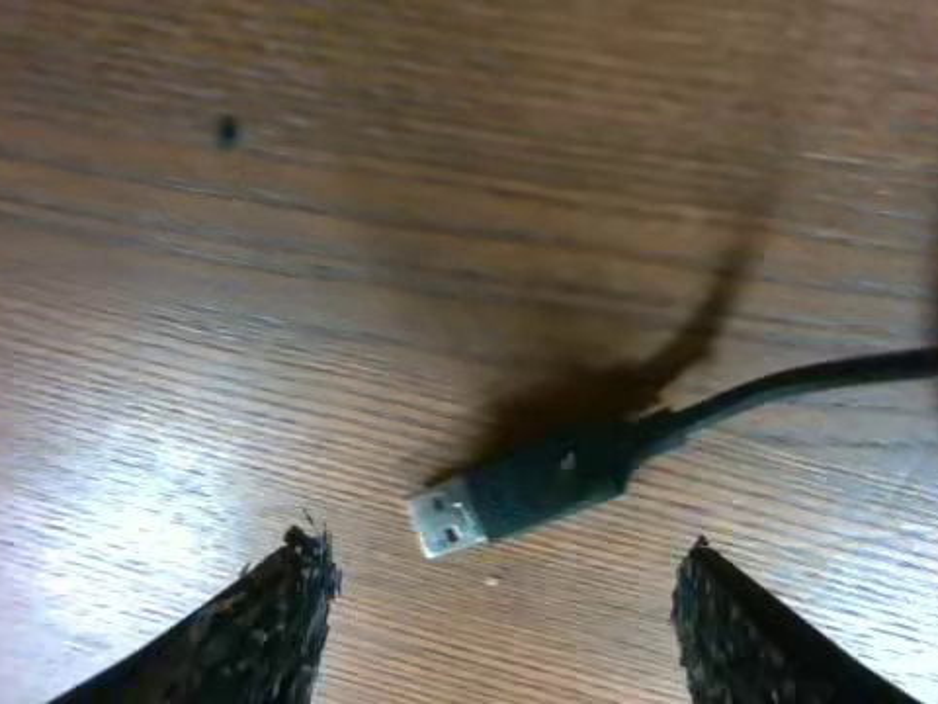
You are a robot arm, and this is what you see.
<question>Sideways move to line up with the small connector at pixel <563, 472>, please.</question>
<answer>0.9 centimeters right</answer>
<question>How far to go forward till I'm level with the small connector at pixel <563, 472>?</question>
<answer>1.6 centimeters</answer>
